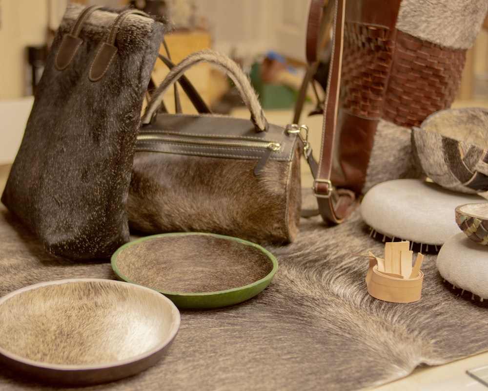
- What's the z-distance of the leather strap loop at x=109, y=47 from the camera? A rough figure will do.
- 1.2 m.
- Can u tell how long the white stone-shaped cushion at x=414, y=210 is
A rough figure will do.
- 0.2 m.
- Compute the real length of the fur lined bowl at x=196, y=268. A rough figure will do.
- 0.2 m.
